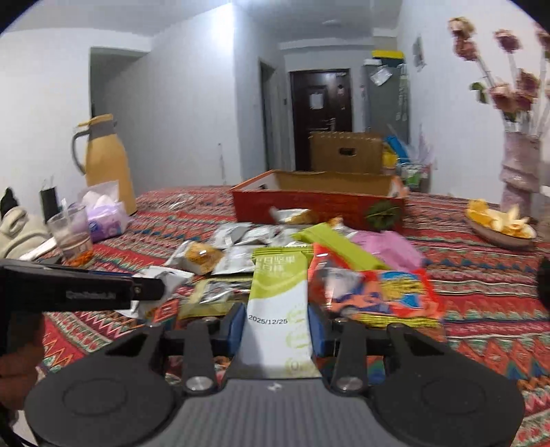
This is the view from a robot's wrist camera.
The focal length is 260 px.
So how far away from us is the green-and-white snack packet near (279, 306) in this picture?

about 0.134 m

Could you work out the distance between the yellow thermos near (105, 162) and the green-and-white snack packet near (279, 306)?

about 0.672 m

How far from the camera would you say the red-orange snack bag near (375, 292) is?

about 0.226 m

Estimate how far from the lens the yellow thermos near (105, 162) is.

about 0.546 m

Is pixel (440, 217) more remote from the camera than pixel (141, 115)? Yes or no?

no

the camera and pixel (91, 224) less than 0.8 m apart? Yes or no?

yes

